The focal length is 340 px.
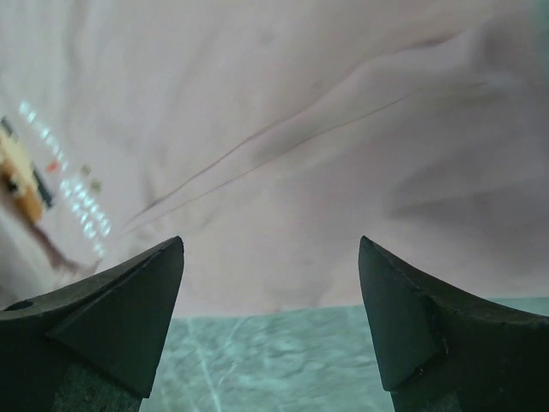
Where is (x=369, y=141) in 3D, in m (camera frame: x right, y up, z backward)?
(0.041, 0.029, -0.155)

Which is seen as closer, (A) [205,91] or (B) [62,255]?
(A) [205,91]

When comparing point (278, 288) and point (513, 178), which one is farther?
point (278, 288)

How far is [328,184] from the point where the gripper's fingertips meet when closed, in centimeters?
4.8

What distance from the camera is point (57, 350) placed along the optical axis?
67 millimetres

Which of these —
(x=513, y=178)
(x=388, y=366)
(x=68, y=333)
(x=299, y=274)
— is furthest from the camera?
(x=299, y=274)

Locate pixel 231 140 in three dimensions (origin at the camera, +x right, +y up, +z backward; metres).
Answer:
(-0.028, 0.036, -0.189)

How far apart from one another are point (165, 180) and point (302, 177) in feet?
0.329

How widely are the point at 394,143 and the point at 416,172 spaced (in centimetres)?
1.7

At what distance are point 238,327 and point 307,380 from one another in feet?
0.210

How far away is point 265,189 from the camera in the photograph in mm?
193

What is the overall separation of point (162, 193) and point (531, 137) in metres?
0.208

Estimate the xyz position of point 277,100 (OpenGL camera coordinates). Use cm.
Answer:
(-0.2, 5.1, -16.7)

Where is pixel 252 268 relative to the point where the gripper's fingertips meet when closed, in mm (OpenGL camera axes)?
(-14, -24, -75)

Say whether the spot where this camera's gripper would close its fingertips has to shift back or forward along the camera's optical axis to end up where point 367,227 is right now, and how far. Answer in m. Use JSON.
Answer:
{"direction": "forward", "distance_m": 0.025}

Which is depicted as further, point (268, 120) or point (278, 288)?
point (278, 288)

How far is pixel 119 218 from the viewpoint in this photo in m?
0.268

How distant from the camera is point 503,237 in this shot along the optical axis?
147mm

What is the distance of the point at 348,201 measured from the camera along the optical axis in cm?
17.3

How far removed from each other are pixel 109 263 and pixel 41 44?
7.01 inches

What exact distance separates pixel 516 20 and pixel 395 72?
0.139 feet

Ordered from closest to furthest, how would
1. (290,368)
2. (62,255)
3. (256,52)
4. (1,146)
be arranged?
(256,52)
(290,368)
(1,146)
(62,255)

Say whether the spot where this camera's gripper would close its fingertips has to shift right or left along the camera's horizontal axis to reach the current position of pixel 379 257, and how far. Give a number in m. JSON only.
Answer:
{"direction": "right", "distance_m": 0.039}

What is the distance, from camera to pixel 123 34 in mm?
192

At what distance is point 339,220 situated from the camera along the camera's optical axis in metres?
0.180

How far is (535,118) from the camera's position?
0.409ft

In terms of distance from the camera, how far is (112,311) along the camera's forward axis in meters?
0.088
